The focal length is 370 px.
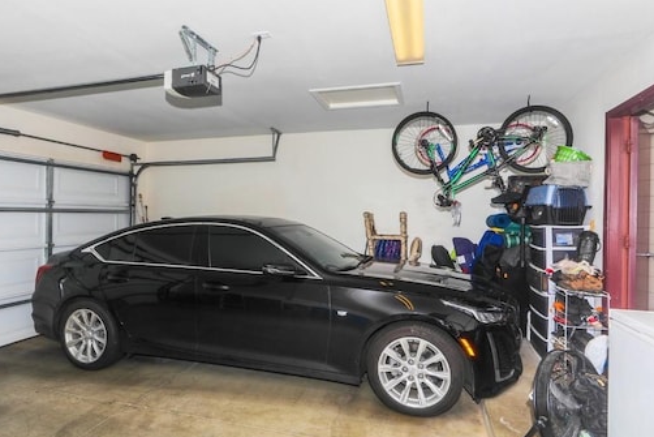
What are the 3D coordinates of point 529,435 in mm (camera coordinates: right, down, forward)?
(1090, 1171, 2075)

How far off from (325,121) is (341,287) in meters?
2.90

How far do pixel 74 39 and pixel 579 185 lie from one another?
4.36 meters

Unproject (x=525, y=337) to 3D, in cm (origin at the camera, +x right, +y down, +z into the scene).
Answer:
(217, 130, 420)

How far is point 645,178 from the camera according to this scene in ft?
11.9

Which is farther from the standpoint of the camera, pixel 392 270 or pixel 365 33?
pixel 392 270

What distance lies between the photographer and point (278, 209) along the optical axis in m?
5.77

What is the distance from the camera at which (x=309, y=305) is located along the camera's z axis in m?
2.76

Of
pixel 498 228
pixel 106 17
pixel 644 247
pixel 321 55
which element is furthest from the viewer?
pixel 498 228

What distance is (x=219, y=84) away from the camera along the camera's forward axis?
2468 mm

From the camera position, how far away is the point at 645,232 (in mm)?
3533

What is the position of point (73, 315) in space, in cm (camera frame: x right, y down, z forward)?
(-233, 88, 325)

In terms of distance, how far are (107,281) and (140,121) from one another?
258cm

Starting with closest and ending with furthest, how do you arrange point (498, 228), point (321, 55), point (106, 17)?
1. point (106, 17)
2. point (321, 55)
3. point (498, 228)

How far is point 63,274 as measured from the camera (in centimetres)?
331

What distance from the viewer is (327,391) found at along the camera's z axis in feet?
9.62

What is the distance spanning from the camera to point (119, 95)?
148 inches

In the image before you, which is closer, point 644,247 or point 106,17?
point 106,17

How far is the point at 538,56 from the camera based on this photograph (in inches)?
117

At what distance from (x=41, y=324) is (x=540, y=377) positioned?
407cm

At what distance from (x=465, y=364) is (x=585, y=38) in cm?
241

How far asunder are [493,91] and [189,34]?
2953 mm
